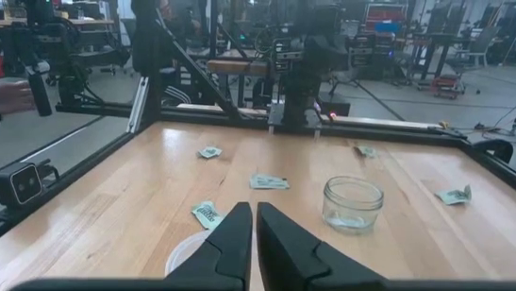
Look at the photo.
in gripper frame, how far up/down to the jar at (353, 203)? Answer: down: 0.111m
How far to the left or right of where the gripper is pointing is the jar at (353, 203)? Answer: right: 0.145m
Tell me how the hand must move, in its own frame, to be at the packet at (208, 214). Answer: left: 0.031m / down: 0.145m / forward: 0.266m
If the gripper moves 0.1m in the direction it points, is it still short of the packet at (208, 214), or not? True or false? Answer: true
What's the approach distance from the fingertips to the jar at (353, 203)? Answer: about 0.231m
